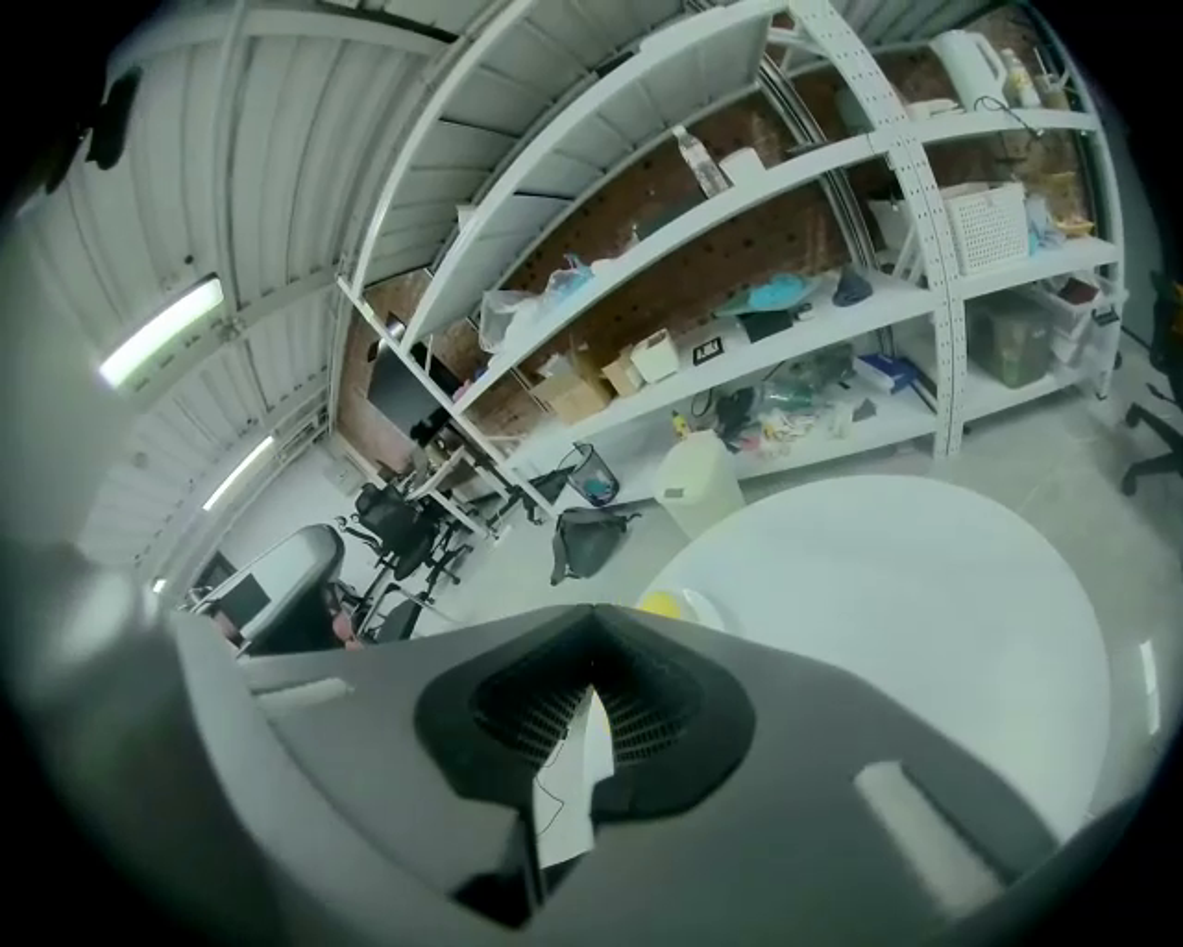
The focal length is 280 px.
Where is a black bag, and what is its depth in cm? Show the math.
Position in the image: (588, 537)
Endpoints: (592, 574), (595, 511)
Apparent span = √((595 - 592)² + (574 - 511)²) = 63 px
Actual span ≈ 31.9 cm
Depth = focal length · actual span / apparent span = 280 · 31.9 / 63 = 141.8 cm
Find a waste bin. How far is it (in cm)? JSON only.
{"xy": [699, 494], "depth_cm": 78.7}
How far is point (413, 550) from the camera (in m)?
2.16
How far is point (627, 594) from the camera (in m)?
1.12
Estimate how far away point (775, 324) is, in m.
0.70
